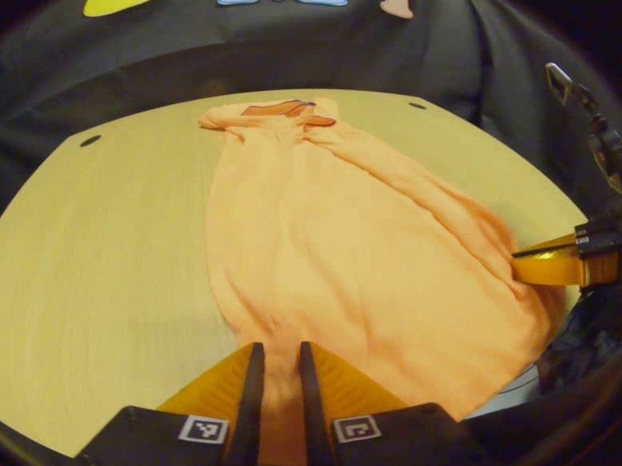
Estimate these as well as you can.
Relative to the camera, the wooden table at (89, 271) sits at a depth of 16.5 cm.
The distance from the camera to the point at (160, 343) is 13.5 cm.
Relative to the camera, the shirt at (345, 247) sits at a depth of 21.0 cm.
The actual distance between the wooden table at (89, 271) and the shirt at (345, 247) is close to 23.4 cm.
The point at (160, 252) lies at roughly 19.2 cm from the camera.
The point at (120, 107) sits 47.9 cm from the camera.
